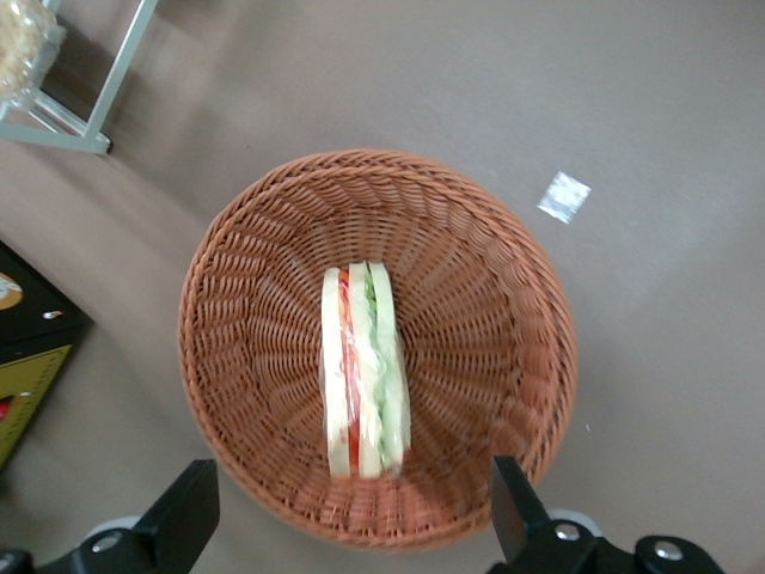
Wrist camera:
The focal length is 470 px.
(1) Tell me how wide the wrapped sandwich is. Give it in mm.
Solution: 53 millimeters
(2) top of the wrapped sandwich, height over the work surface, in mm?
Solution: 125 millimeters
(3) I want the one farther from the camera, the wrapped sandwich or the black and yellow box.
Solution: the black and yellow box
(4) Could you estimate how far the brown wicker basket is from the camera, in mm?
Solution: 354 millimeters
